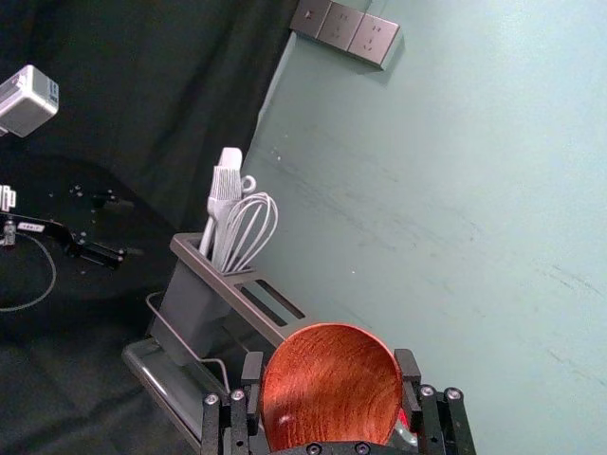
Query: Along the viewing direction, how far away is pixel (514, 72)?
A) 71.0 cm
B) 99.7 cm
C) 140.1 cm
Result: A
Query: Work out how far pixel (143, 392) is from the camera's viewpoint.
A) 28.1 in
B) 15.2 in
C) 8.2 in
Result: B
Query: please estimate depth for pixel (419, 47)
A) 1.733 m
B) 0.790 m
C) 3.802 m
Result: B
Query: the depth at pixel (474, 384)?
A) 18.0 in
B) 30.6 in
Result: B
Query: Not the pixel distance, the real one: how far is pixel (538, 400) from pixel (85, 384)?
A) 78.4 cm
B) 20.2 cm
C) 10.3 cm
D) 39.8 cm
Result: A
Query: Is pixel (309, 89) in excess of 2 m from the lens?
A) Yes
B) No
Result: B
